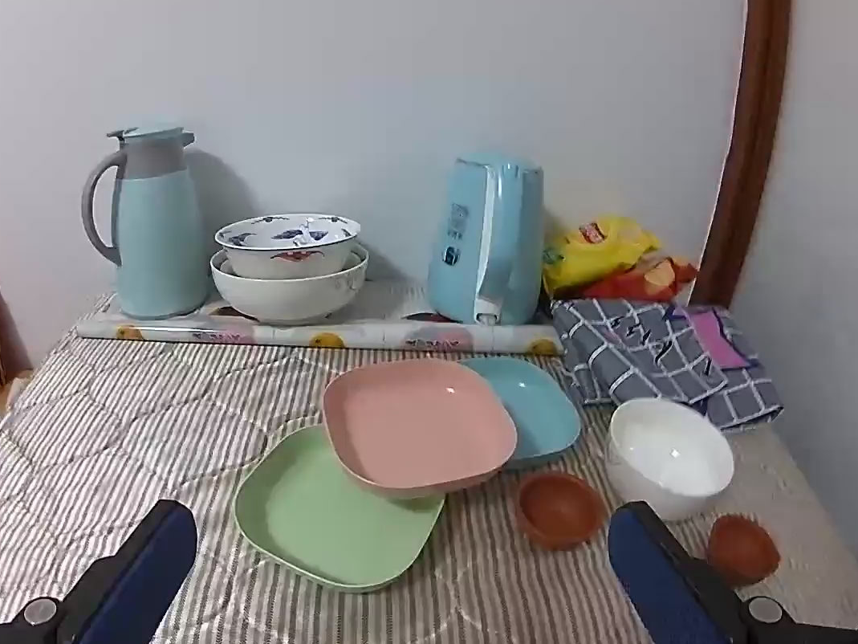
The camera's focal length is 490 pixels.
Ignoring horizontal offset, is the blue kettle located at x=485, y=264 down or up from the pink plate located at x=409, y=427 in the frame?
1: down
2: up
2: up
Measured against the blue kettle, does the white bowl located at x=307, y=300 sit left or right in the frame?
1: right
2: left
2: left
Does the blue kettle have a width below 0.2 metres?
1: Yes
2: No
1: Yes
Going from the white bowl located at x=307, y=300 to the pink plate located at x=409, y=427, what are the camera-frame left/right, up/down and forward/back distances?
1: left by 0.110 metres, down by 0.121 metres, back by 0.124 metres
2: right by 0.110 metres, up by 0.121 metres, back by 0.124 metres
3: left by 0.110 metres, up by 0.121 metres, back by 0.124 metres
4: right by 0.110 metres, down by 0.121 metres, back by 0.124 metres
4: right by 0.110 metres, down by 0.121 metres, back by 0.124 metres
